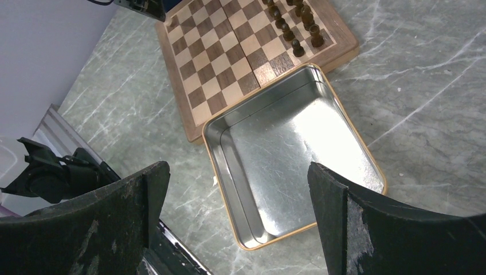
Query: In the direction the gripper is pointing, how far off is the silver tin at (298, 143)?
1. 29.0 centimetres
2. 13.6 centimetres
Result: 2.
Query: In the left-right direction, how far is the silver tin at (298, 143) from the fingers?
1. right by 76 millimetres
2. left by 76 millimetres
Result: 1.
